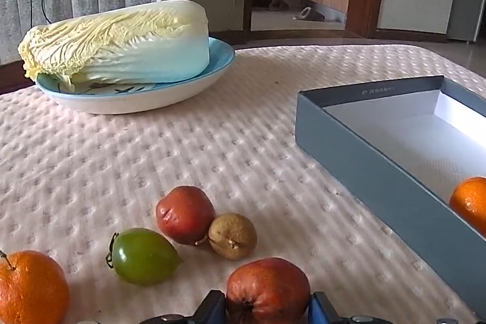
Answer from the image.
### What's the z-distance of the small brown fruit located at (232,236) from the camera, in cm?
I'd estimate 18.5 cm.

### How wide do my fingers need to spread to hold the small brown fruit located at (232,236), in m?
0.025 m or so.

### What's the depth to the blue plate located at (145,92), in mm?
That's 282 mm.

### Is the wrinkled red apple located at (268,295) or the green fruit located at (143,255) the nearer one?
Pretty sure it's the wrinkled red apple.

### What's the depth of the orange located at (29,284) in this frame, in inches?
It's 5.5 in away.

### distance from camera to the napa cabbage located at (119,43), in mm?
Its depth is about 307 mm.

